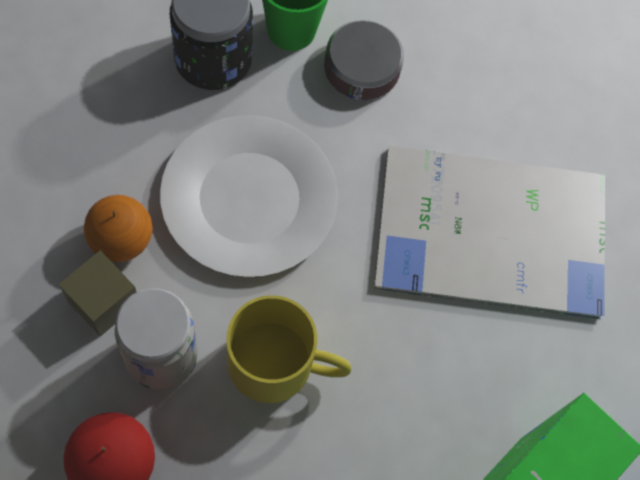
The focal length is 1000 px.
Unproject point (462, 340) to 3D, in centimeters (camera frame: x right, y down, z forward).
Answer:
(14.2, 10.0, 99.7)

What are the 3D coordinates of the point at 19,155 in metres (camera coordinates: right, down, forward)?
(-0.312, -0.088, 1.036)

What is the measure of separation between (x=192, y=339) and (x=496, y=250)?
0.334 m

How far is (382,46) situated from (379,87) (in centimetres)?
4.7

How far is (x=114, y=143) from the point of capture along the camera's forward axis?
1049mm

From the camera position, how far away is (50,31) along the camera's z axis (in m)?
1.094

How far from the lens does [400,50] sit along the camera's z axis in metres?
1.078

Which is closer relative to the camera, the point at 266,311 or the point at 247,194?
the point at 266,311

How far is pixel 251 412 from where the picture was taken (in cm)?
95.4

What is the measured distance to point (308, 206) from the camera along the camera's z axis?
1029 millimetres

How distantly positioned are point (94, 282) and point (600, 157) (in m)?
0.554

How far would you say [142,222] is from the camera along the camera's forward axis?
96.3cm

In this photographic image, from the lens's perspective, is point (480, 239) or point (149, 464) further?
point (480, 239)

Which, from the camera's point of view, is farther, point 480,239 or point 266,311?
point 480,239

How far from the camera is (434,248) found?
1.020 metres

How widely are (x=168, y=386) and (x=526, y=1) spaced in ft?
1.981

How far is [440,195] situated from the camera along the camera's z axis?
1.043m
